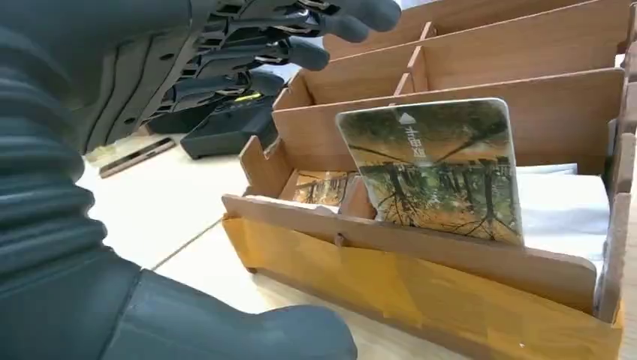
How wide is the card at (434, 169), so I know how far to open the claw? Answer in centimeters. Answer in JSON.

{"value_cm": 5.3}

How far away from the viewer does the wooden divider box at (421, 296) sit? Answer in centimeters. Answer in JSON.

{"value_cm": 14.7}

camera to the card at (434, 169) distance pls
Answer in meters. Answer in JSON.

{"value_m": 0.107}

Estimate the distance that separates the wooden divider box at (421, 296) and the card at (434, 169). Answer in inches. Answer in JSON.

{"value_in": 2.7}

